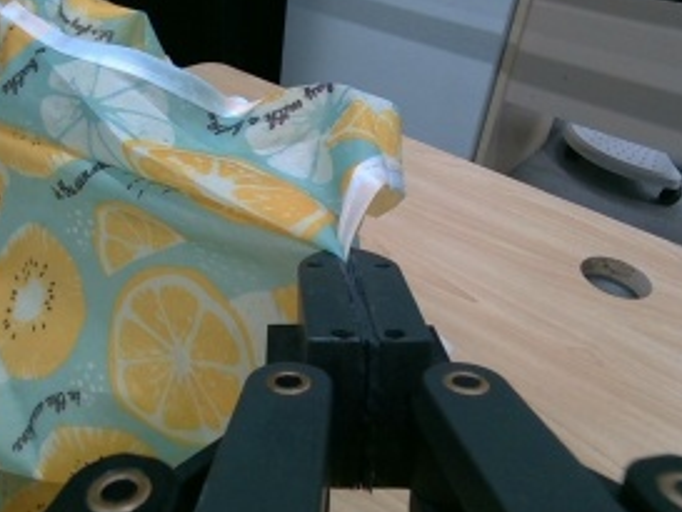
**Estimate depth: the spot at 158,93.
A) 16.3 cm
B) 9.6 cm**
A)

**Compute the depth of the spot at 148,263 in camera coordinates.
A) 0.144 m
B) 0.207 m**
A)

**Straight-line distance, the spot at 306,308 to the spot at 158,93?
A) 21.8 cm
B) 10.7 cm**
B)

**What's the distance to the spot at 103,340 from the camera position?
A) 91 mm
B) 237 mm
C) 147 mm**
C)

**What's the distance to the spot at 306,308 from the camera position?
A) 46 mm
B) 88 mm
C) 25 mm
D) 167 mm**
B)

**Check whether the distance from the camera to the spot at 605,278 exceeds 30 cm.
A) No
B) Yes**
B)

